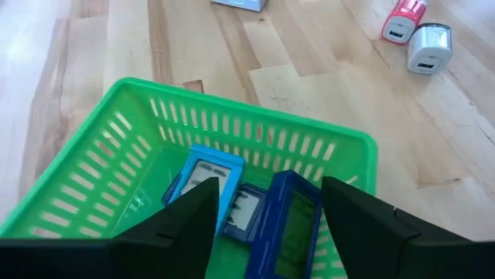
Q: To move the pink cube at column 402, row 20 toward the frame edge it is already nearest, should the wrist yaw right or left?
A: Left.
Q: If you stood in front of the camera, facing it, which way, left or right, would you turn your head to look straight at the pink cube at column 402, row 20?
A: Left.
Q: Starting from the middle of the photo, should the arm slide left or right to touch the white cube at column 429, row 46?
A: Right.
